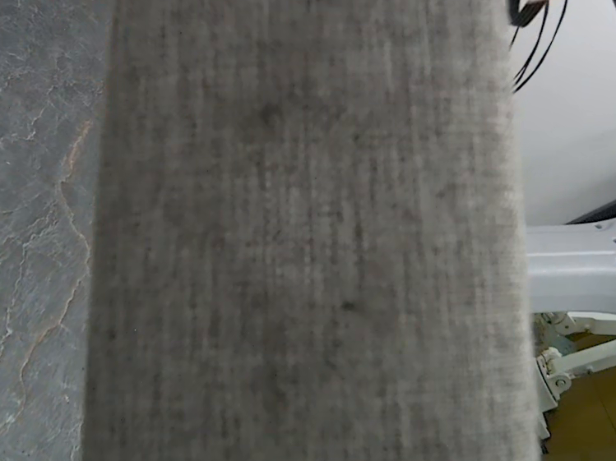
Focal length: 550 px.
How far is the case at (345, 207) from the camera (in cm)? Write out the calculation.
Actual span ≈ 5.2 cm
Opposite edges: (95, 207), (519, 207)
Span in the image = 519 - 95 = 424 px
Depth = focal length · actual span / span in the image = 550 · 5.2 / 424 = 6.7 cm
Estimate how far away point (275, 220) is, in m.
0.07
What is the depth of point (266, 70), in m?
0.07
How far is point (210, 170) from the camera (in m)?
0.07
